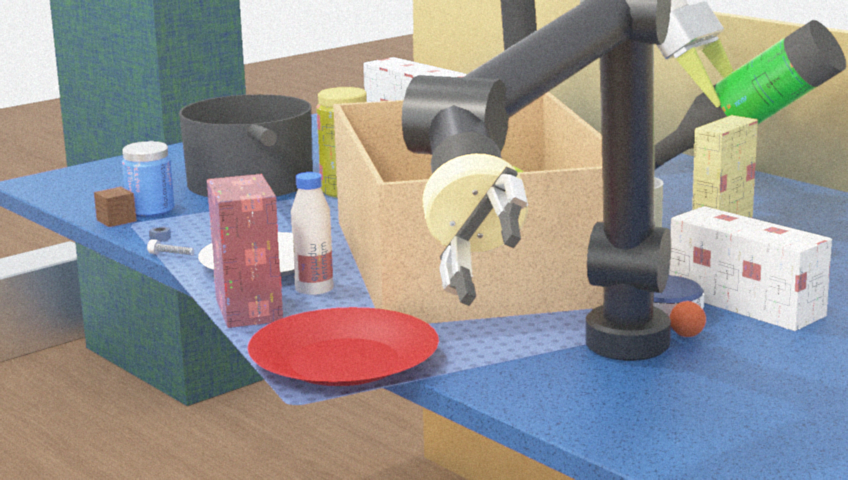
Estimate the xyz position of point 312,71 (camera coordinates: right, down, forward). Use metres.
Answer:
(-0.527, -0.797, 6.826)

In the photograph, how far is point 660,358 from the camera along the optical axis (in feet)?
5.088

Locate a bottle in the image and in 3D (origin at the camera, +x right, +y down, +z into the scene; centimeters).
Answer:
[311, 237], at (-13.5, -0.3, 173.3)

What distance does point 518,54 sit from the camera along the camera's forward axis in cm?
130.7

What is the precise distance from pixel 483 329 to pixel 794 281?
13.75 inches

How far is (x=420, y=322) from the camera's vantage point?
1.599 meters

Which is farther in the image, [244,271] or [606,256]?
[244,271]

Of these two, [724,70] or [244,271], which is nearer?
[244,271]

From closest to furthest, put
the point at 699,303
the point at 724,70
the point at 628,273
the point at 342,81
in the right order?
1. the point at 628,273
2. the point at 699,303
3. the point at 724,70
4. the point at 342,81

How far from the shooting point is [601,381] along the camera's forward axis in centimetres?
149.8

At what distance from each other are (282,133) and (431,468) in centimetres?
110.9

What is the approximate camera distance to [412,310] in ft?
5.412

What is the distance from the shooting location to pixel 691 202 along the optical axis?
2.078m

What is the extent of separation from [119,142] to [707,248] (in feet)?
6.276

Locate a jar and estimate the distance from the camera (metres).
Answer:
[149,178], 2.049 metres

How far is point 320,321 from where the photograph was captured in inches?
64.09

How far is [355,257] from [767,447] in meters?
0.678

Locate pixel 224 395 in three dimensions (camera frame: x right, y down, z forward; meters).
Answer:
(-0.467, 0.364, 3.382)

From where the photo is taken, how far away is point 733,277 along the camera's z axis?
166.0 centimetres
